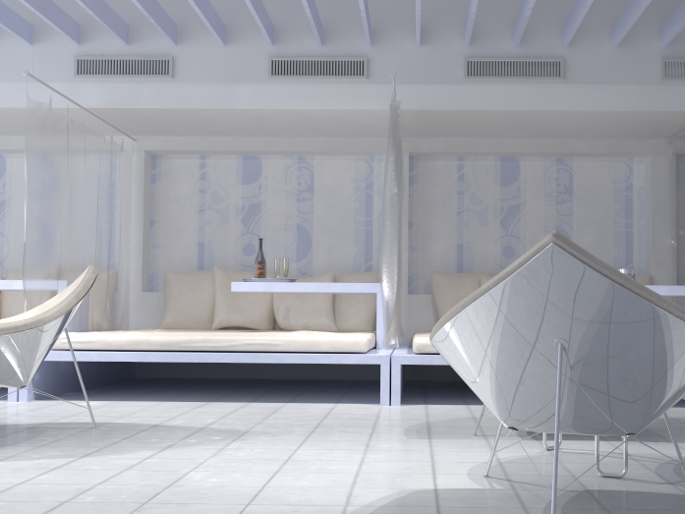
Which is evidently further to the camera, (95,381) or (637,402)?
(95,381)

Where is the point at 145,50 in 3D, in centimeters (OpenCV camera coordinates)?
(-141, -148, 642)

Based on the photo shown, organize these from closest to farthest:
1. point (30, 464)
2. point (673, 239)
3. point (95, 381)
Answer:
point (30, 464)
point (95, 381)
point (673, 239)

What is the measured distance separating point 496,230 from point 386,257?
90.9 inches

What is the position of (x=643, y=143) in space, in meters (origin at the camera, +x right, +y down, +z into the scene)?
(2.48, -0.93, 7.06)

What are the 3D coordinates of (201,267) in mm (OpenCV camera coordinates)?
(-1190, 93, 7508)

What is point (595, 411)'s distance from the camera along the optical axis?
2343 millimetres

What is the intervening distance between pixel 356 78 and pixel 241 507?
170 inches

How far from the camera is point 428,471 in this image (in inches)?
117

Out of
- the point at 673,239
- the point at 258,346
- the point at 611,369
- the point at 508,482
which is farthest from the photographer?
the point at 673,239

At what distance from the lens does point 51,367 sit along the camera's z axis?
5.63 metres

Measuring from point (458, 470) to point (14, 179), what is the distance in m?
5.85

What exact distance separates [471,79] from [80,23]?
285cm

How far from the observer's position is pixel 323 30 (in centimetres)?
632

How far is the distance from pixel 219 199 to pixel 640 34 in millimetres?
3633

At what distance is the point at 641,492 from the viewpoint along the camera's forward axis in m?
2.60

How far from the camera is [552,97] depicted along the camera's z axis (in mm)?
6153

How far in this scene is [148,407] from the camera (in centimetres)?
500

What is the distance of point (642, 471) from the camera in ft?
9.74

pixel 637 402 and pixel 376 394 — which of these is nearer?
pixel 637 402

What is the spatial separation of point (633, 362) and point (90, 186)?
497 centimetres

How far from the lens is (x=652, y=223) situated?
23.0 feet

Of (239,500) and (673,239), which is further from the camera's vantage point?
(673,239)
